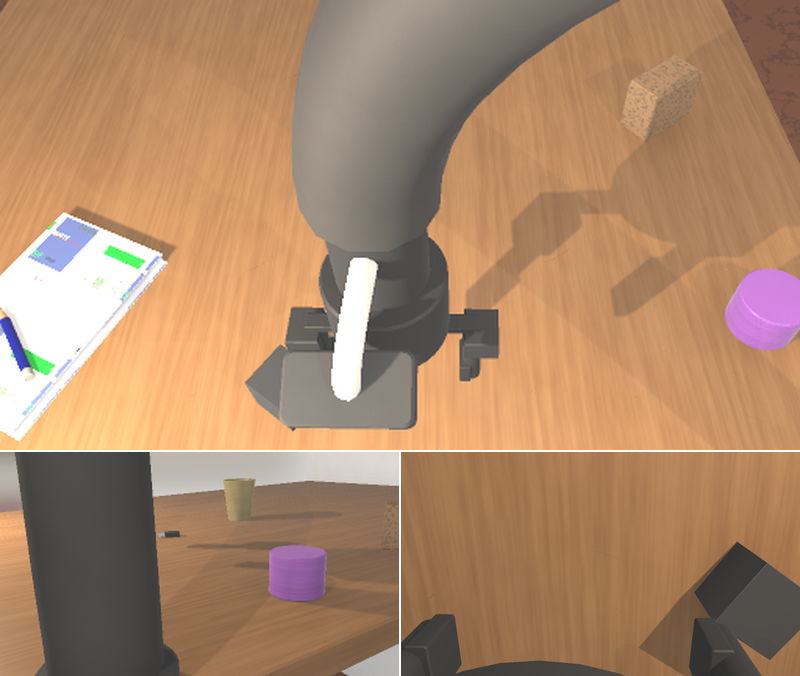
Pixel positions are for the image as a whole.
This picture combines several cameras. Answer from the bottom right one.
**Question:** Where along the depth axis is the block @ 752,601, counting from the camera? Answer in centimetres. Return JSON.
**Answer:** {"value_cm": 19.0}

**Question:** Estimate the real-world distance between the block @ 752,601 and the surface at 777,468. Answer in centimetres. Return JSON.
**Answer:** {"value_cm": 8.4}

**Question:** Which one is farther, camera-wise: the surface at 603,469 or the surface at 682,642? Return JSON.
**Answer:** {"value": "surface at 682,642"}

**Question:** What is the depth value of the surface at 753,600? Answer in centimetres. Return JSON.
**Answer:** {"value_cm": 18.9}

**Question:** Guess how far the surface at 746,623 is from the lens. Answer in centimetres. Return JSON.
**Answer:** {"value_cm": 19.4}

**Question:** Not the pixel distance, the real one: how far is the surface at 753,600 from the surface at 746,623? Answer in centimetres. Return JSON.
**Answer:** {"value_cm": 1.4}

